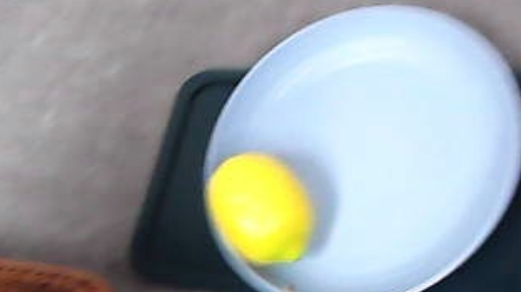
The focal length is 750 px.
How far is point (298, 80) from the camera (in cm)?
51.2
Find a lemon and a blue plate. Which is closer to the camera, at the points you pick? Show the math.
Lemon: pixel (261, 209), depth ≈ 43.8 cm
Blue plate: pixel (389, 105), depth ≈ 48.6 cm
Comparison: 43.8 < 48.6
Answer: lemon
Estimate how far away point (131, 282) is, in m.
0.517
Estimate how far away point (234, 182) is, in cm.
44.7
